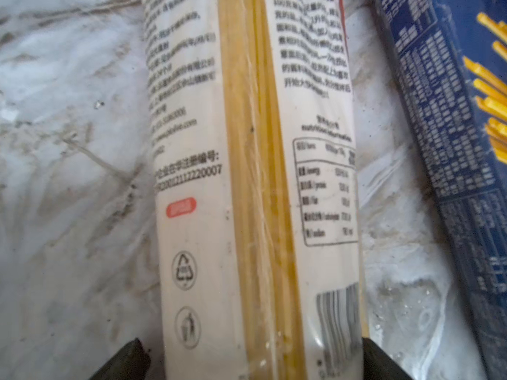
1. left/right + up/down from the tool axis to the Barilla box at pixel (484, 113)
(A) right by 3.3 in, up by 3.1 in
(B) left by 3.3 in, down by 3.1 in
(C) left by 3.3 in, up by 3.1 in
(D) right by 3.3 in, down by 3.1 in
(A) right by 3.3 in, up by 3.1 in
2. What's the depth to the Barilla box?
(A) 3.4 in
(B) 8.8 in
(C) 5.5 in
(A) 3.4 in
